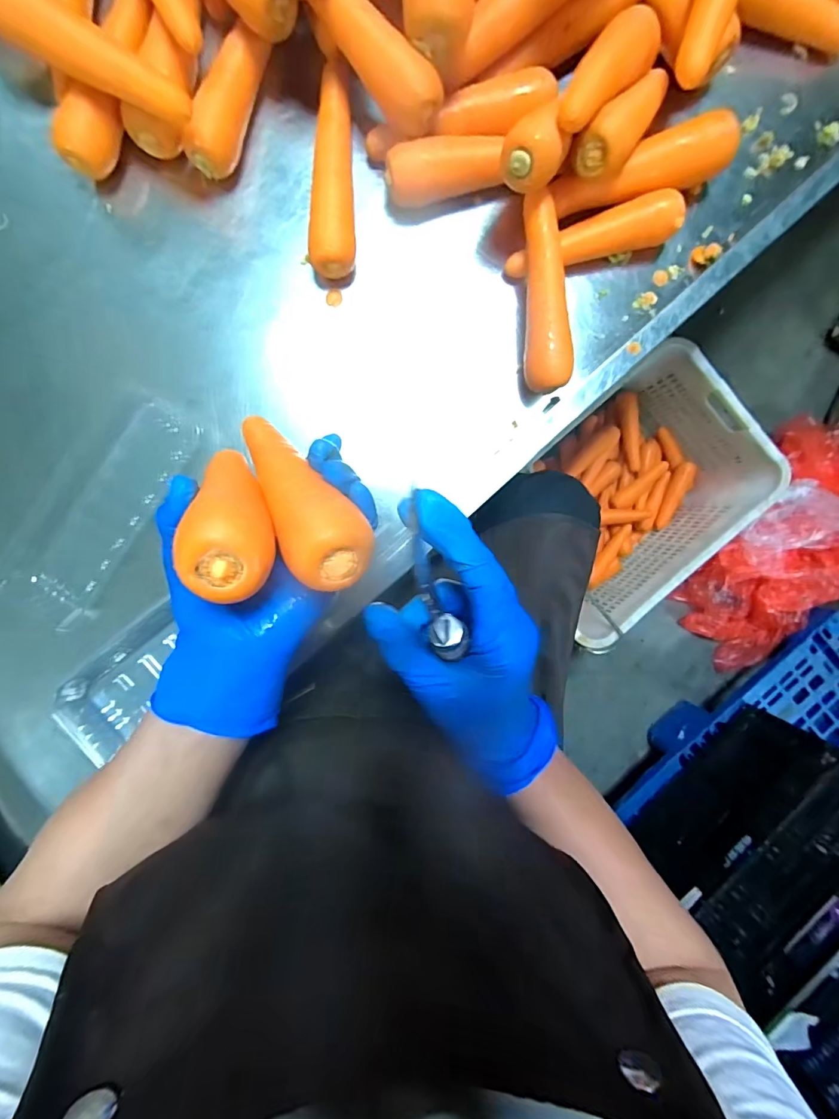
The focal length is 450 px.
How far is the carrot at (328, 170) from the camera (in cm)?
41.1
